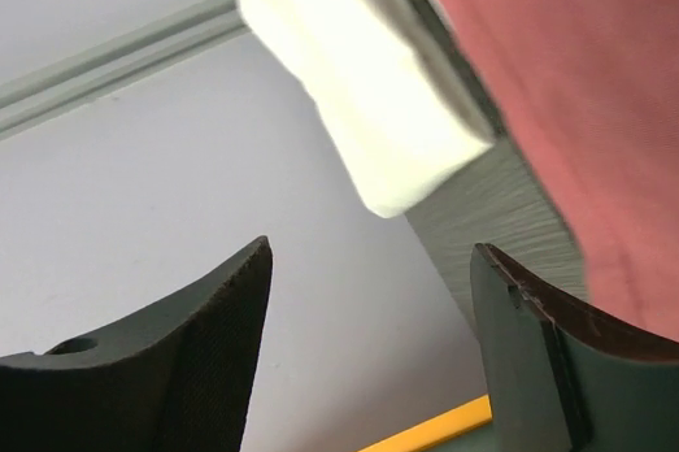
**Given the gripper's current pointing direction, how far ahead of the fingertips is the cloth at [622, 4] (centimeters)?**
Around 3.2 cm

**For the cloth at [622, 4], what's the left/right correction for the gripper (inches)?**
Right by 2.4 in

